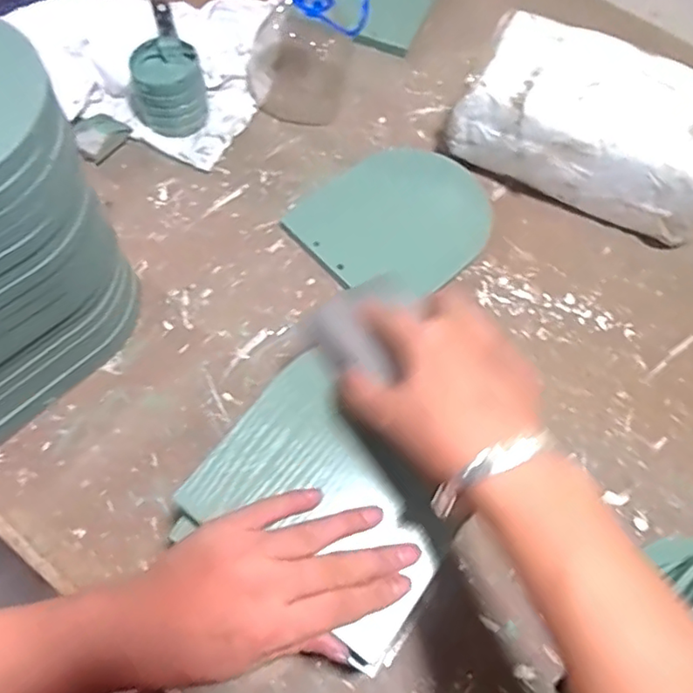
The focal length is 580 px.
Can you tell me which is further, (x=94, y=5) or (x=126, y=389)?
(x=94, y=5)

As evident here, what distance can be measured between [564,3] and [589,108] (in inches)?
10.90

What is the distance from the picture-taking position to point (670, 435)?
1.591ft

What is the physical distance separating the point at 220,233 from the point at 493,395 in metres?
0.35

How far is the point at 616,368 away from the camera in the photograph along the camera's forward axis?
1.659ft

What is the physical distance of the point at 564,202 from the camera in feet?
1.84

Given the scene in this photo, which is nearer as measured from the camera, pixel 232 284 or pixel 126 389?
pixel 126 389

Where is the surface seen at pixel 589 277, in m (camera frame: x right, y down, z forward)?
(0.230, -0.066, 0.546)

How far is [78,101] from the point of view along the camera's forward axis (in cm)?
56.8

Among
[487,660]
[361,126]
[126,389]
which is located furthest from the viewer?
[361,126]

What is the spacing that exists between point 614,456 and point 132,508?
0.38 meters

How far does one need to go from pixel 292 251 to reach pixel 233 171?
109 mm

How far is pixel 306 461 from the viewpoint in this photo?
1.165 feet

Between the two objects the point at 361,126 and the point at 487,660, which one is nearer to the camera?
the point at 487,660

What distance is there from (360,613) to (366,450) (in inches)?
3.59

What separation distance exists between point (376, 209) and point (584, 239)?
0.21 m

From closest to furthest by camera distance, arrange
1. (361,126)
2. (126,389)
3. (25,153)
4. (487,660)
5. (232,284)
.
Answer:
(25,153)
(487,660)
(126,389)
(232,284)
(361,126)

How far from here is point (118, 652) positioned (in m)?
0.29

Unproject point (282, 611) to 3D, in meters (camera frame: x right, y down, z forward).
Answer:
(-0.033, 0.135, 0.294)

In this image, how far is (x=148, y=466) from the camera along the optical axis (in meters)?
0.45

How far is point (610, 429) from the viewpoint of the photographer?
0.48 m

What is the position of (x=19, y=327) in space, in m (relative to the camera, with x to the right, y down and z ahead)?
(-0.210, -0.012, 0.372)

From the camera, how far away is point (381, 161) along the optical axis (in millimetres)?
562
